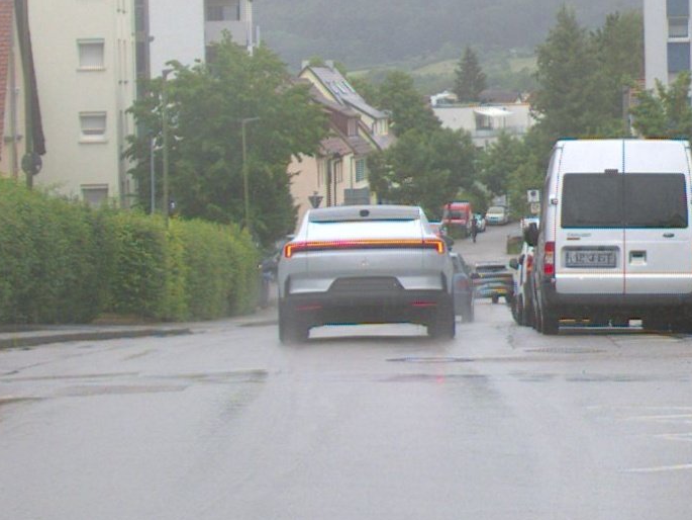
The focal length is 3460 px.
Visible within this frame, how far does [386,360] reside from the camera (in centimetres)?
3760

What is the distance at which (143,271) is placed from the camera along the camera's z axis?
2683 inches

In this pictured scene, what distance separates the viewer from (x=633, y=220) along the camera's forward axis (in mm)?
40544

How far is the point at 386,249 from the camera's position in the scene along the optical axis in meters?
37.5

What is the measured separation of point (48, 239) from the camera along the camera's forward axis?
55898 millimetres

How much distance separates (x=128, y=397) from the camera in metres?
25.8

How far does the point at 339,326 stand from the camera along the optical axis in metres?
37.7

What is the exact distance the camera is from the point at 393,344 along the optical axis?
37.4 meters

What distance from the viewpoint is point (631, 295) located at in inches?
1595
